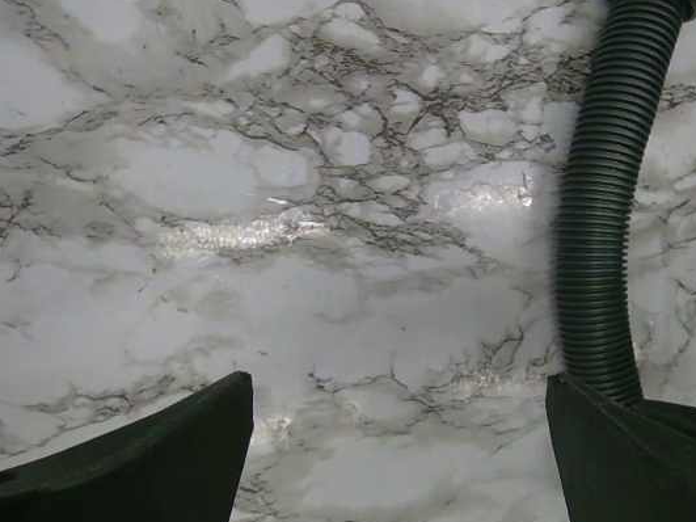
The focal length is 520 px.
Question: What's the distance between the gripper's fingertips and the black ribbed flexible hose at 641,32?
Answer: From the fingertips, the distance to the black ribbed flexible hose at 641,32 comes to 28.7 centimeters.

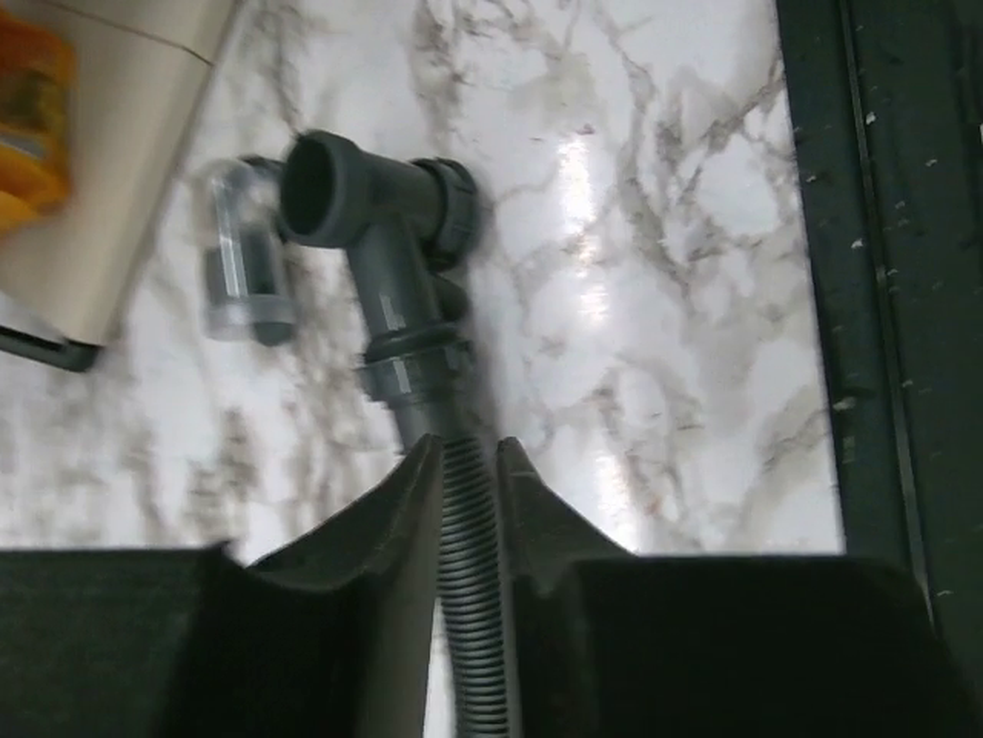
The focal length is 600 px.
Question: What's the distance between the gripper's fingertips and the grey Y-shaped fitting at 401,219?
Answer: From the fingertips, the distance to the grey Y-shaped fitting at 401,219 comes to 20.5 centimeters.

